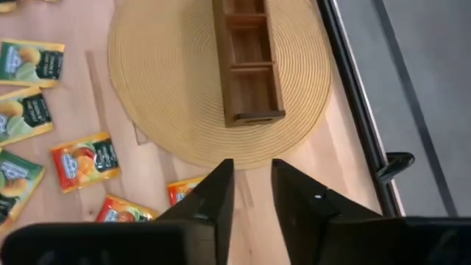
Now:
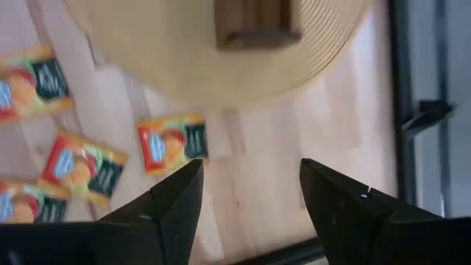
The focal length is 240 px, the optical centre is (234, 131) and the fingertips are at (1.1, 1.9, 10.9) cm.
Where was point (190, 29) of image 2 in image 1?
[206, 115]
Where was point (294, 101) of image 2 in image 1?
[288, 159]
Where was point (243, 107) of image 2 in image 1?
[248, 167]
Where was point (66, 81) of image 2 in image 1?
[116, 156]
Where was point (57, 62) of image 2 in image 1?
[111, 143]
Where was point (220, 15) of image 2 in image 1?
[227, 106]
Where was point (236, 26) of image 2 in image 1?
[239, 111]
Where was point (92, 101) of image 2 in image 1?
[134, 171]
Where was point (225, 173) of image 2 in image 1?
[239, 224]
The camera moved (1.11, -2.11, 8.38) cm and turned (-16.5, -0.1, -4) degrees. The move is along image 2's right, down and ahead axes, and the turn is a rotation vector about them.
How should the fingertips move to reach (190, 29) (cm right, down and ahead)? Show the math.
In image 1: (206, 115)
Lens distortion: small
Corrected for the turn = (206, 115) rotated by (16.5, 0.1, 4) degrees = (208, 40)
Shift in x = 208 - 190 = 18 px
Pixels from centre = 208 - 234 = -26 px
Depth = (focal length * move right - pixels from centre * move ahead) / shift = (240 * 1.11 - (-26) * 8.38) / 18 = (266.4 - (-217.88)) / 18 = 484.28 / 18 = 26.9 cm
Right of the camera = (x - centre x) * depth / focal length = (190 - 234) * 26.9 / 240 = -4.9 cm
Down from the camera = (y - centre y) * depth / focal length = (29 - 131) * 26.9 / 240 = -11.4 cm
From the fingertips = (right, down, depth) - fingertips = (-4.9, -11.4, 26.9) - (1.1, 1.9, 10.9) = (-6.0, -13.3, 16.0) cm
Between the fingers? no
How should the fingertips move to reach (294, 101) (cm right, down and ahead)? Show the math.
In image 1: (288, 159)
Lens distortion: small
Corrected for the turn = (288, 159) rotated by (16.5, 0.1, 4) degrees = (289, 93)
Shift in y = 93 - 101 = -8 px, too small to triangulate
Depth by eye: about 29.8 cm
Right of the camera = (x - centre x) * depth / focal length = (294 - 234) * 29.8 / 240 = 7.5 cm
Down from the camera = (y - centre y) * depth / focal length = (101 - 131) * 29.8 / 240 = -3.7 cm
From the fingertips = (right, down, depth) - fingertips = (7.5, -3.7, 29.8) - (1.1, 1.9, 10.9) = (6.4, -5.6, 18.9) cm
Between the fingers? no
